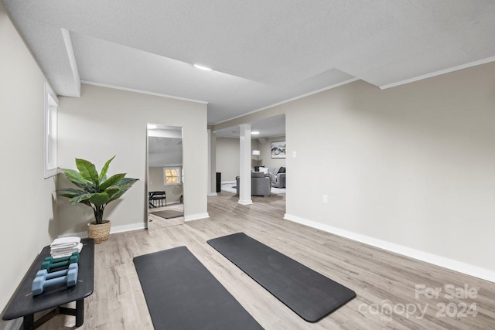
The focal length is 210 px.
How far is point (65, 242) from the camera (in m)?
1.927
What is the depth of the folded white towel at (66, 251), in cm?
187.7
